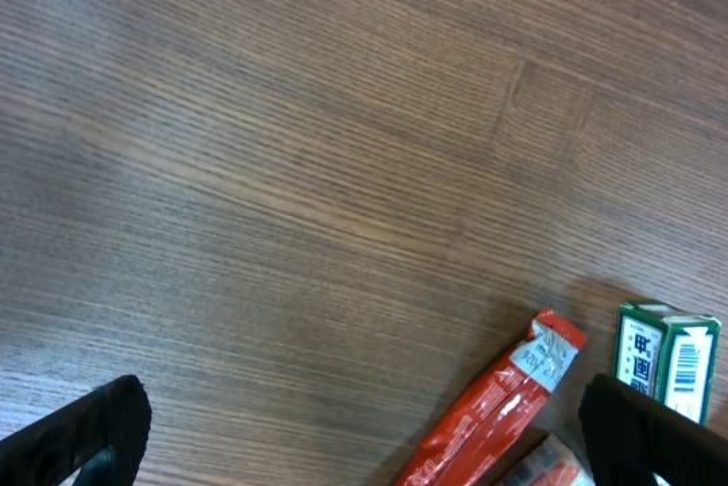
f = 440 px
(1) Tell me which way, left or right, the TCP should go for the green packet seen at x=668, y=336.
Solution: right
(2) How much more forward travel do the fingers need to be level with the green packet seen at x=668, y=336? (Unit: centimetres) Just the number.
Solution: 7.8
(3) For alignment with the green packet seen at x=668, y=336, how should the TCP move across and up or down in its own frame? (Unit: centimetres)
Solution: 12.8 right, 4.5 down
